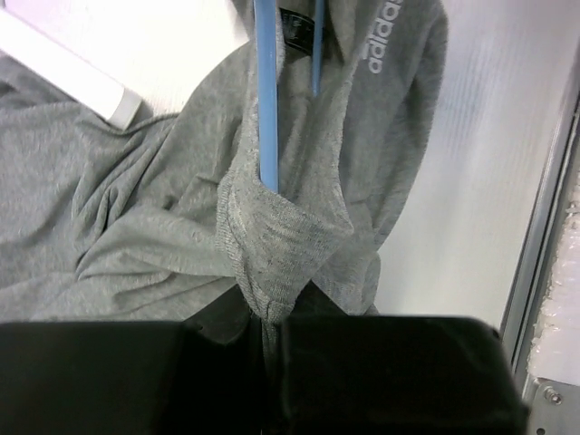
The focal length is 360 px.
Q: how far is point <155, 82> from point <505, 286> in real life
[inches] Leave out the unit.
A: 12.5
Q: Need depth of the t-shirt at <136, 227> from the camera. [inches] Leave out the unit.
A: 9.9
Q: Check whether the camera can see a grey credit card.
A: no
